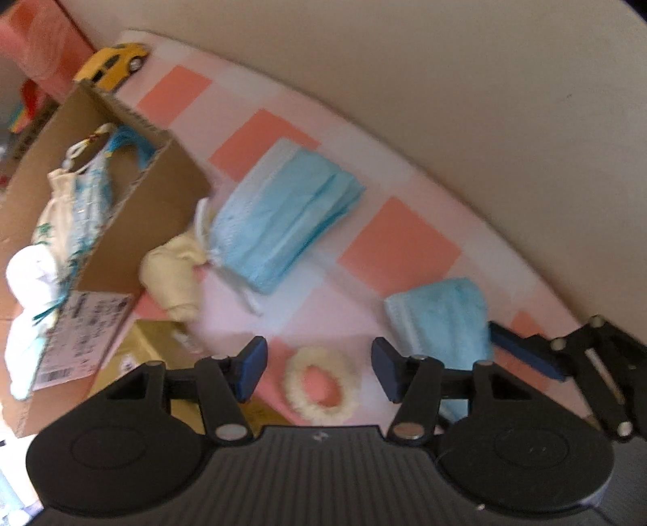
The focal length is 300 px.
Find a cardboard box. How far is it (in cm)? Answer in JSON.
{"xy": [156, 200], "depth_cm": 13.9}
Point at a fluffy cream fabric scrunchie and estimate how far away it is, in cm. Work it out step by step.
Position in the image: (333, 362)
Endpoints: (284, 385), (359, 387)
Size in pixels = sqrt((359 - 284)**2 + (387 - 385)**2) = 75 px
True size ~ 4.4 cm
Distance = focal length * true size / size in pixels = 300 * 4.4 / 75 = 17.6 cm
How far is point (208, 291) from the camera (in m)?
0.179
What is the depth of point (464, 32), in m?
0.084
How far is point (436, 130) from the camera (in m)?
0.151
